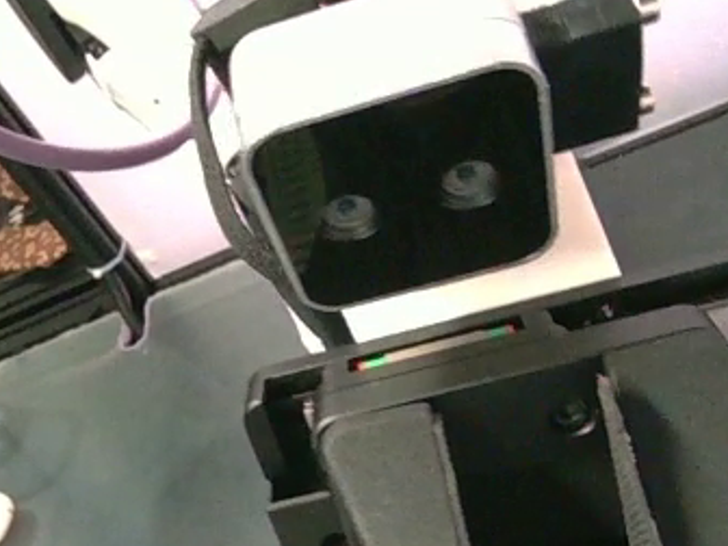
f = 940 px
Who is nearer to the camera, the point at column 690, row 471 or the point at column 206, row 269?
Should be the point at column 690, row 471.

What's the range from the camera to the point at column 24, row 473? Round it.
The depth is 28 inches.

Not the pixel distance, the real one: how far is the point at column 126, row 436 from the point at column 690, row 471? Round it.
24 inches or so.

Judging from the image, how far is the point at column 206, row 269 from the point at column 24, row 473? Round it.
Roughly 9 inches.

What distance is the point at column 263, row 456 from the camera at? Round it.
I'd estimate 7 inches.

